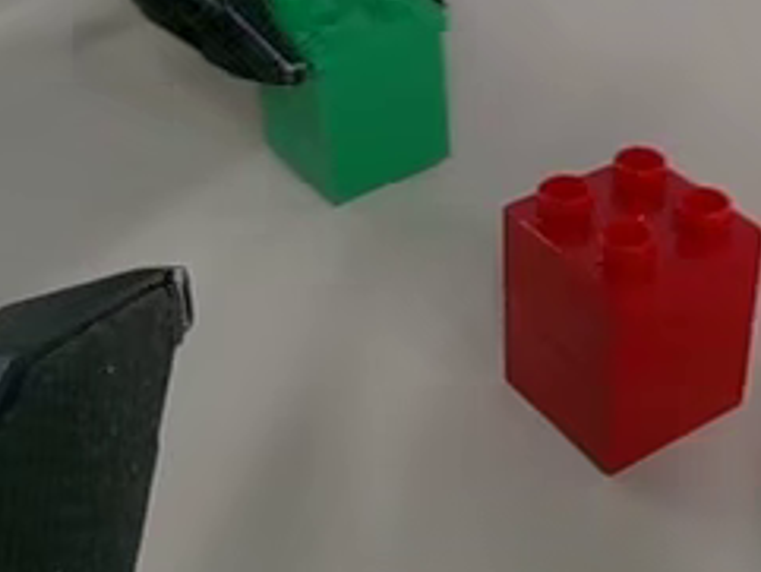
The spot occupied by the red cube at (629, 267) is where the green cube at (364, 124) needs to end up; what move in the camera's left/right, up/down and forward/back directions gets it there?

5.5 centimetres right, 2.9 centimetres down and 7.7 centimetres back

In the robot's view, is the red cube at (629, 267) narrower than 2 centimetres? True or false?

false

